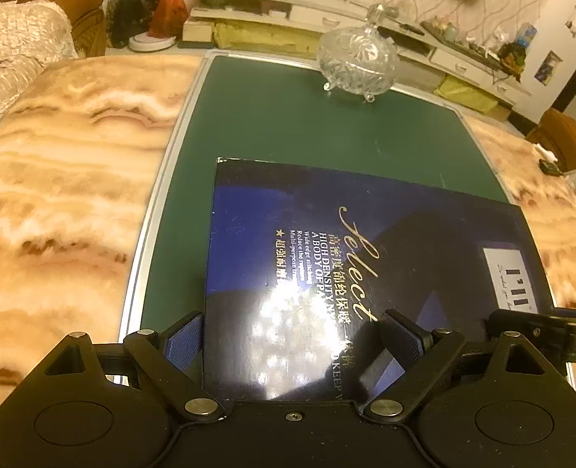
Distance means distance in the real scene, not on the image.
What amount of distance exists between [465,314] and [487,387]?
0.113 meters

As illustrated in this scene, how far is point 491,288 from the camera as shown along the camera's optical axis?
6.66 inches

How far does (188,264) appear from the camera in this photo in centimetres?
27.5

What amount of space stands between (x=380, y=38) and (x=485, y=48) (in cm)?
205.8

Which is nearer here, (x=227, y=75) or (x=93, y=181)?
(x=93, y=181)

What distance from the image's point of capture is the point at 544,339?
118mm

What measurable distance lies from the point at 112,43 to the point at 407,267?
76.56 inches

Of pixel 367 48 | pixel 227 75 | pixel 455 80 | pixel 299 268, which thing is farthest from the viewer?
pixel 455 80

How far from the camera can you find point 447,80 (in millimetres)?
1717

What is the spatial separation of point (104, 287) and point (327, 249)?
0.711 feet

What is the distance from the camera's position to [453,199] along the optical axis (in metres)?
0.198

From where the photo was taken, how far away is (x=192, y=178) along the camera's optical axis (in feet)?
1.088

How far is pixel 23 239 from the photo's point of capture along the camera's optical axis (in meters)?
0.253

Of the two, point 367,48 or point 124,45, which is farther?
point 124,45

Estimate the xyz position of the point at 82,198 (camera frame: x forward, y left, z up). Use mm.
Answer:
(299, 233, 41)

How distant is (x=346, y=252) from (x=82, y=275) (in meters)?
0.248

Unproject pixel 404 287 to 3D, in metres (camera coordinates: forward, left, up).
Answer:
(0.155, -0.061, -0.028)

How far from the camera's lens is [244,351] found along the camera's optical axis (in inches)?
4.86

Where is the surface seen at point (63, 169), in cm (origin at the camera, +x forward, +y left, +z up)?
(31.5, 28.2, 8.2)

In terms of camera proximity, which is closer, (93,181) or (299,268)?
(299,268)

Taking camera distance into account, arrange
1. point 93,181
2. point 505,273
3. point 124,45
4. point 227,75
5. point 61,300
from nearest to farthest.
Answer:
point 505,273 → point 61,300 → point 93,181 → point 227,75 → point 124,45

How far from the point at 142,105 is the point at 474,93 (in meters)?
2.180

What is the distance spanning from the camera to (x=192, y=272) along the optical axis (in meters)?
0.271
